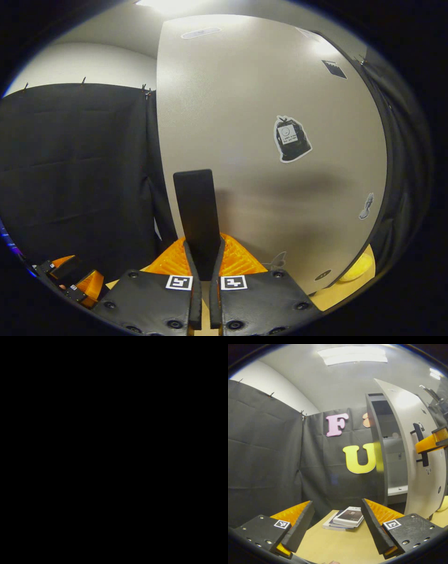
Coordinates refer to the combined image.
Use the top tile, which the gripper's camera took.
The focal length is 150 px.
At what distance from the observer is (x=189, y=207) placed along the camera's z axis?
0.13 metres

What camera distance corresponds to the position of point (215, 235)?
129 millimetres

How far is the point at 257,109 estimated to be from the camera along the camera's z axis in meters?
0.14

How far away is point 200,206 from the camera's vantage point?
12.8 centimetres

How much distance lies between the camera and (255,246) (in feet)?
0.49

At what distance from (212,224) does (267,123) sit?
12.6cm

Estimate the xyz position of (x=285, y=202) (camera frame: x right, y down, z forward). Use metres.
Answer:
(0.065, 0.040, 0.141)

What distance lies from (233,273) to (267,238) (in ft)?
0.27

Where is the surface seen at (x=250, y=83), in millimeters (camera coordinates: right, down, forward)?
(34, -109, 142)

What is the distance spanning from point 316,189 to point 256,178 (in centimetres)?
6.8

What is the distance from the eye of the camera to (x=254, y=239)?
0.496ft

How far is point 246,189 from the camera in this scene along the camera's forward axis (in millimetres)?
154

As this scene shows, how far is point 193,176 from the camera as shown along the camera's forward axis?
0.12 meters

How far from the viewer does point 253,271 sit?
79 millimetres

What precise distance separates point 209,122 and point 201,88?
5.7 cm

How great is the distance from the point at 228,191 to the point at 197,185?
4.4 centimetres

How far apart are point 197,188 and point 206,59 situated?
192mm

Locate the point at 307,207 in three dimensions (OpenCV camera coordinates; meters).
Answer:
(0.090, 0.046, 0.134)
